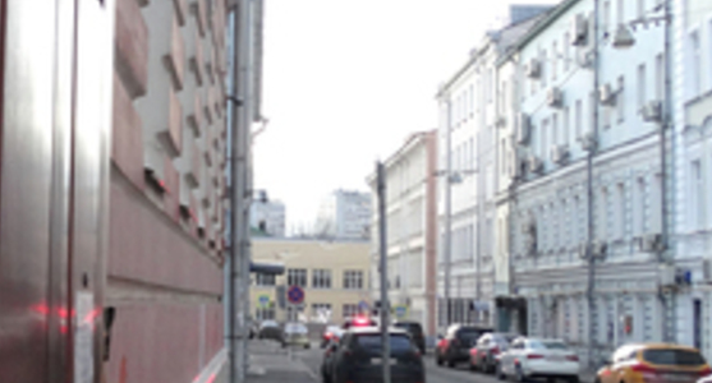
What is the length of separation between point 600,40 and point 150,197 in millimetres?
44576

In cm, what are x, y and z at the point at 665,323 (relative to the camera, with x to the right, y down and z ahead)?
(880, 376, 4140)

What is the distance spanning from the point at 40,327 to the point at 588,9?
4859cm

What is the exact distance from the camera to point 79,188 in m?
3.17

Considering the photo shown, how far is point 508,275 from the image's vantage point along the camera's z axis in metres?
63.8

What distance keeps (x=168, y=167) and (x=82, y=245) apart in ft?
10.3

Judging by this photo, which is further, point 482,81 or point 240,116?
point 482,81

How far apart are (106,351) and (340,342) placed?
2876cm

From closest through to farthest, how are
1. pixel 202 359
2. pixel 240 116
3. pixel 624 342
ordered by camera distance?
pixel 202 359 < pixel 240 116 < pixel 624 342

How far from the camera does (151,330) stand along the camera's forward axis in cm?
568

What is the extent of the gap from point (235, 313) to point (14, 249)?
70.2ft

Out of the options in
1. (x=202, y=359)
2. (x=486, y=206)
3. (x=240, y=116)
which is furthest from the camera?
(x=486, y=206)

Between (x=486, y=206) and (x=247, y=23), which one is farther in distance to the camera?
(x=486, y=206)

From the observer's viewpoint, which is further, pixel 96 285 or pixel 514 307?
pixel 514 307

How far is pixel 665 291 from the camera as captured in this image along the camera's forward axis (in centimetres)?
4104

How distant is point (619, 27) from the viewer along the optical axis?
42332 millimetres

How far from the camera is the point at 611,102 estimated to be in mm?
47206

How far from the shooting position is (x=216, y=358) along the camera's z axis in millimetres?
13613

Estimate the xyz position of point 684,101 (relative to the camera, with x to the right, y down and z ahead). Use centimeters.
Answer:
(913, -256, 3997)

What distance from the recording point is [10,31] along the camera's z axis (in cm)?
214

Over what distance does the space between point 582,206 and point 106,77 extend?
49198 mm

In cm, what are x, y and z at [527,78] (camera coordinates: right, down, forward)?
(726, -486, 6009)

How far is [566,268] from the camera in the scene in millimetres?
53459
